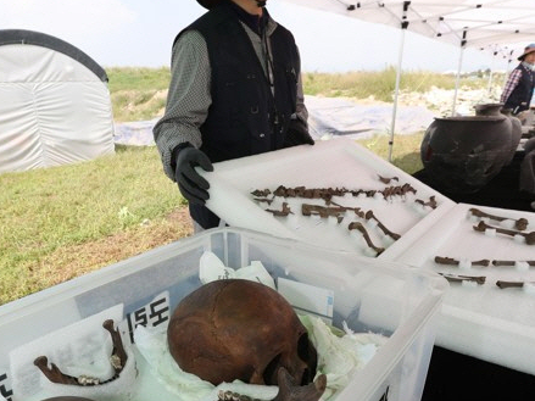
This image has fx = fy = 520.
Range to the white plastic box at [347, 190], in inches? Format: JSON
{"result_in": 47.1}
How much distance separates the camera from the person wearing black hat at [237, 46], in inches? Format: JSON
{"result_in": 44.4}
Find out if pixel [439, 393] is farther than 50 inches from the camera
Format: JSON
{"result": false}
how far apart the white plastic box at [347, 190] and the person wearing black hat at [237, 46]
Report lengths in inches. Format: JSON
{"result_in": 15.8}
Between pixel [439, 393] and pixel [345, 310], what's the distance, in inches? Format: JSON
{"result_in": 7.1}
